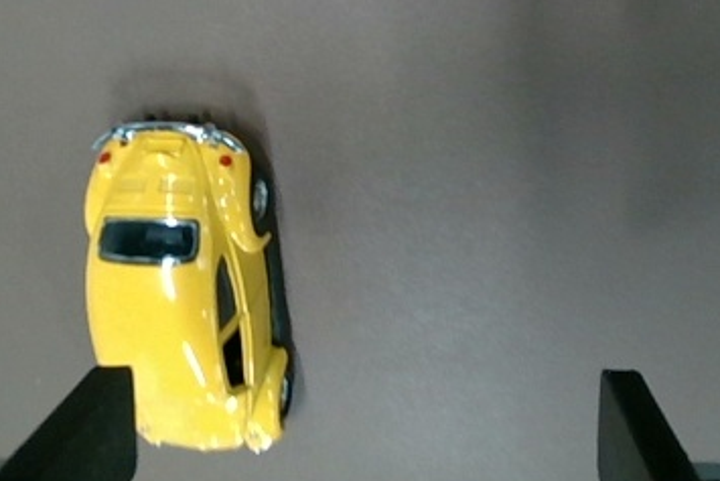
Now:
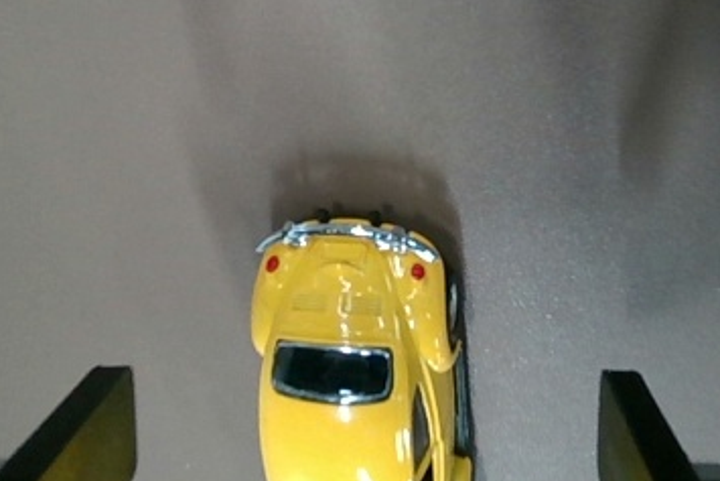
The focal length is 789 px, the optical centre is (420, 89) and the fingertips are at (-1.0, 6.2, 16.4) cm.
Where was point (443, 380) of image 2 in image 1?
[250, 260]
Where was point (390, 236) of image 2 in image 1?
[205, 132]
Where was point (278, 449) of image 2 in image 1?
[101, 307]
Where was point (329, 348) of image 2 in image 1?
[147, 220]
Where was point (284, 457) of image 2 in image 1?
[106, 313]
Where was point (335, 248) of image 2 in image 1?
[157, 142]
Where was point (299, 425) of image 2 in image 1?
[119, 285]
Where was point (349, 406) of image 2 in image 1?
[161, 266]
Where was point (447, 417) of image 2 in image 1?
[256, 297]
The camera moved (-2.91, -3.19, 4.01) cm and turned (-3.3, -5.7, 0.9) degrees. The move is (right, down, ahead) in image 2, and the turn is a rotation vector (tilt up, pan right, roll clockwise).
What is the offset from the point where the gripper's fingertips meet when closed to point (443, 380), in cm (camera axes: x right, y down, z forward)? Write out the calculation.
Match in image 1: (250, 260)
Lens distortion: small
With the camera's turn undone = (250, 260) rotated by (3.3, 5.7, -0.9) degrees = (334, 213)
Parallax in y = 213 − 380 = -167 px
Pixels from centre = 213 − 89 = 124 px
Depth = (focal length × move down − pixels from centre × move ahead) / parallax = (789 × (-3.19) − 124 × 4.01) / (-167) = (-2516.91 − 497.24) / (-167) = -3014.15 / (-167) = 18.0 cm
Right of the camera = (x − centre x) × depth / focal length = (443 − 420) × 18.0 / 789 = 0.5 cm
Down from the camera = (y − centre y) × depth / focal length = (380 − 89) × 18.0 / 789 = 6.6 cm
Offset = (right, down, depth) − fingertips = (0.5, 6.6, 18.0) − (-1.0, 6.2, 16.4) = (1.5, 0.4, 1.6) cm
Between the fingers? no
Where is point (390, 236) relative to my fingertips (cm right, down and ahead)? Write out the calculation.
Match in image 1: (205, 132)
Lens distortion: small
With the camera's turn undone = (205, 132) rotated by (3.3, 5.7, -0.9) degrees = (288, 89)
Parallax in y = 89 − 236 = -147 px
Pixels from centre = 89 − 89 = 0 px
Depth = (focal length × move down − pixels from centre × move ahead) / parallax = (789 × (-3.19) − 0 × 4.01) / (-147) = (-2516.91 − 0) / (-147) = -2516.91 / (-147) = 17.1 cm
Right of the camera = (x − centre x) × depth / focal length = (390 − 420) × 17.1 / 789 = -0.7 cm
Down from the camera = (y − centre y) × depth / focal length = (236 − 89) × 17.1 / 789 = 3.2 cm
Offset = (right, down, depth) − fingertips = (-0.7, 3.2, 17.1) − (-1.0, 6.2, 16.4) = (0.3, -3.0, 0.7) cm
Between the fingers? no
